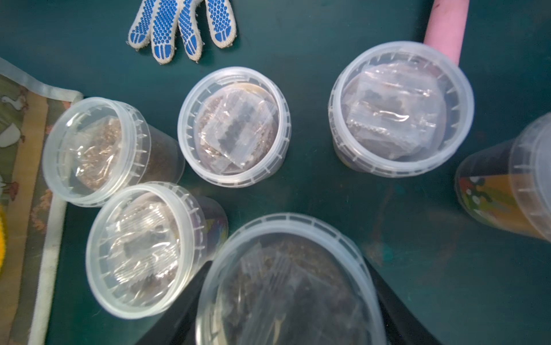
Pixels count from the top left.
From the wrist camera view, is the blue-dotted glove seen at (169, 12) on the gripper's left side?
yes
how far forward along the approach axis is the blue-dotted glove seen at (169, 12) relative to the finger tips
19.6 cm
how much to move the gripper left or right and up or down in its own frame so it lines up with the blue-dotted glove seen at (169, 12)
left 12.3 cm, up 13.4 cm
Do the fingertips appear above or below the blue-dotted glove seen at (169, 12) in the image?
below
